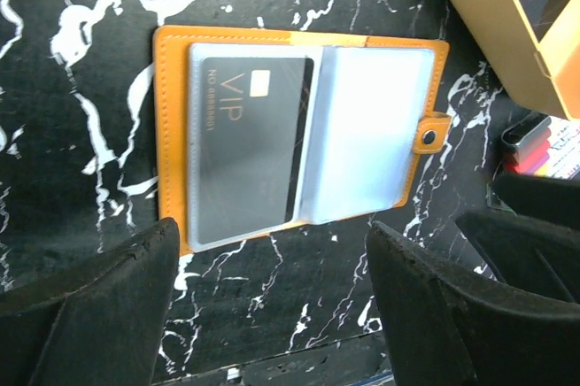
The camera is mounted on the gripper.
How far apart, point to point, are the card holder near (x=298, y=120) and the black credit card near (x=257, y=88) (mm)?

I'd say 27 millimetres.

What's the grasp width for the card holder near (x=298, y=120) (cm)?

Just about 9.8 centimetres.

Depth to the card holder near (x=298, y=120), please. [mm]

178 millimetres or so.

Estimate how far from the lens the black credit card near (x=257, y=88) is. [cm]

I'd say 16.1 centimetres.

